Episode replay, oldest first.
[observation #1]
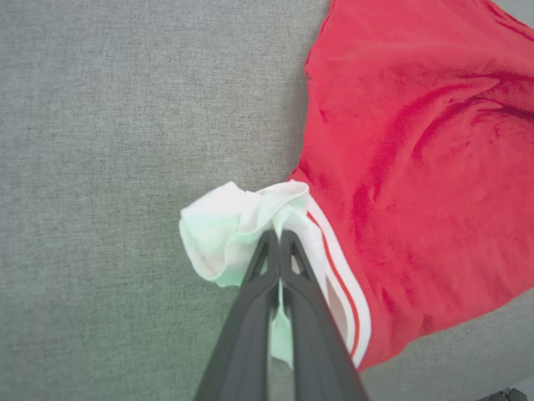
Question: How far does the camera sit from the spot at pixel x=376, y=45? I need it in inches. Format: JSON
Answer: {"answer_in": 7.1}

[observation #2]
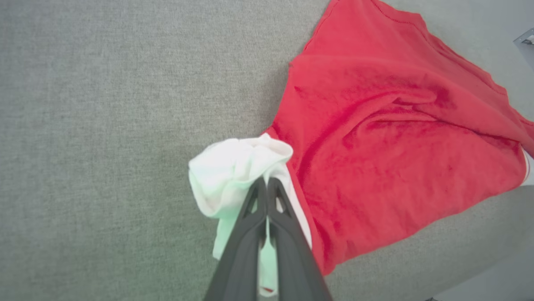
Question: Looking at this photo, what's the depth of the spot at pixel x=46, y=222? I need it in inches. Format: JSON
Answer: {"answer_in": 4.9}

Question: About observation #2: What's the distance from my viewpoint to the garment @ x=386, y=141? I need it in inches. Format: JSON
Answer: {"answer_in": 7.7}

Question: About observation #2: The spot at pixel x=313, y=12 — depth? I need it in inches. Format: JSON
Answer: {"answer_in": 8.7}

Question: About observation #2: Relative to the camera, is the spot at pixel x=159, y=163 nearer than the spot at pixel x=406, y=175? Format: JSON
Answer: {"answer": true}

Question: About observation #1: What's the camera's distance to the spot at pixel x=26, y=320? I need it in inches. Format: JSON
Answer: {"answer_in": 4.9}

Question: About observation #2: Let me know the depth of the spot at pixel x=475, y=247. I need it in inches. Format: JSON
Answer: {"answer_in": 8.3}

